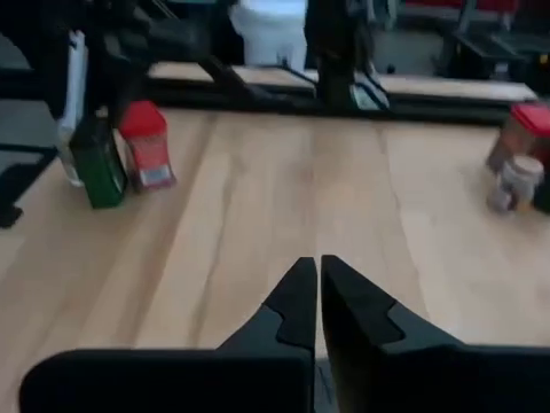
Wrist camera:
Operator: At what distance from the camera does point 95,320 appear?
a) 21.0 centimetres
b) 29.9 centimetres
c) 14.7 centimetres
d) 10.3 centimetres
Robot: b
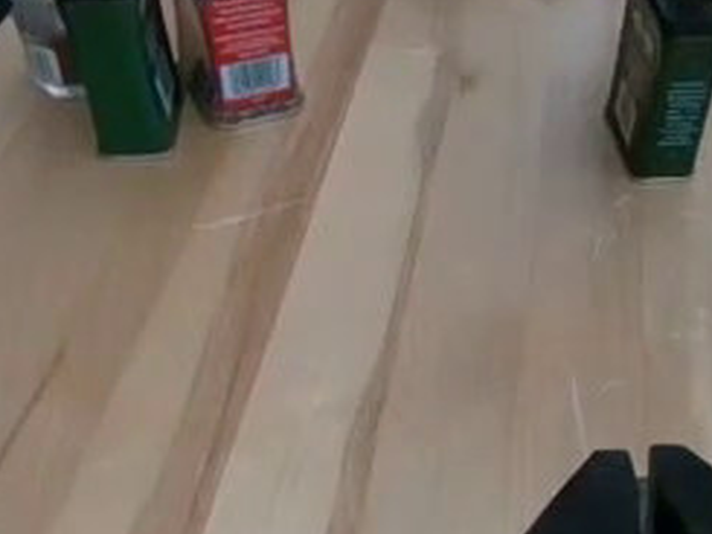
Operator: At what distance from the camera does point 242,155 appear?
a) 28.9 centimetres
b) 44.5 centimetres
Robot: b
